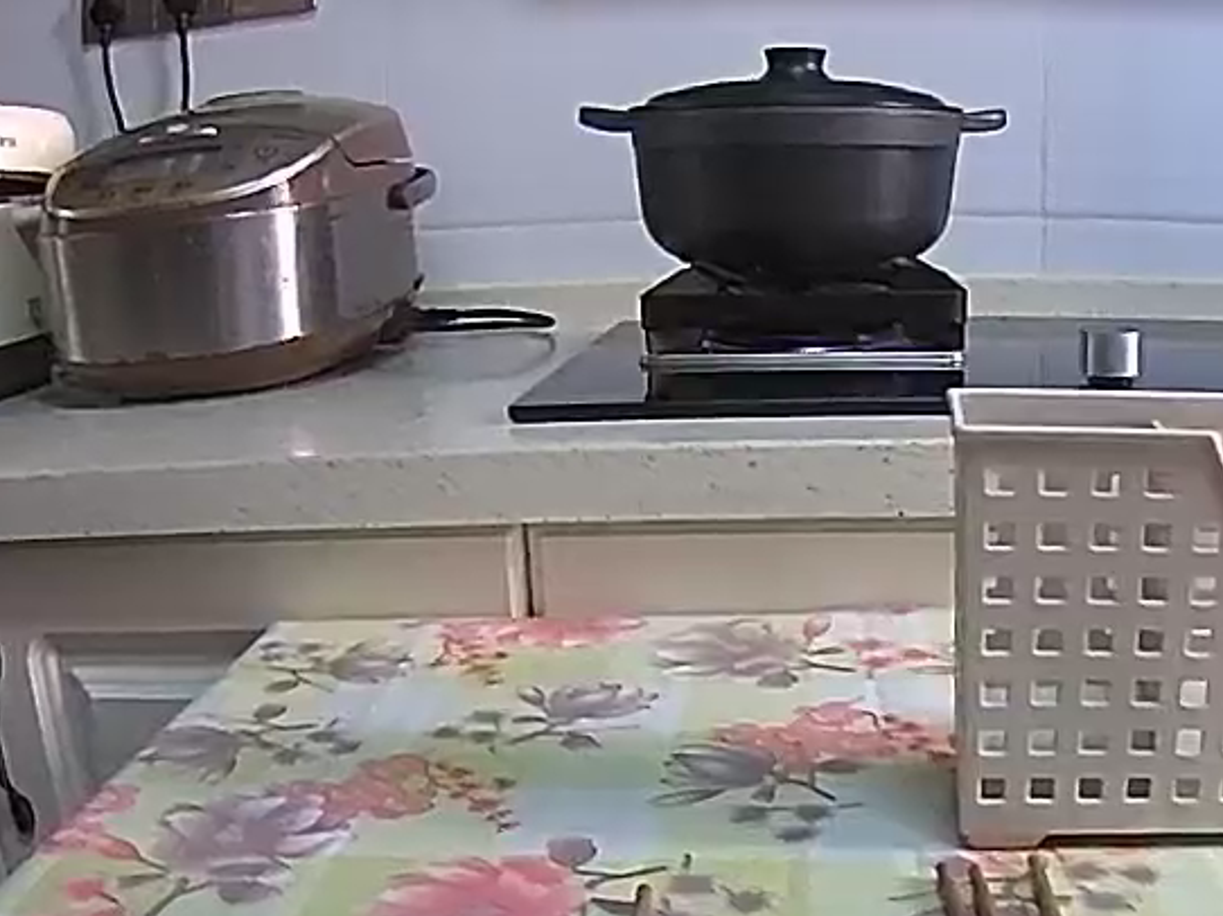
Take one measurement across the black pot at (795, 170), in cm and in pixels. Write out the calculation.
Real size ≈ 24.8 cm
Edge pixels: (608, 106), (945, 221)
Size in pixels = √((945 - 608)² + (221 - 106)²) = 356 px
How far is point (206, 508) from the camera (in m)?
0.708
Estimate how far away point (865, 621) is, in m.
0.729
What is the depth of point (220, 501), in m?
0.707
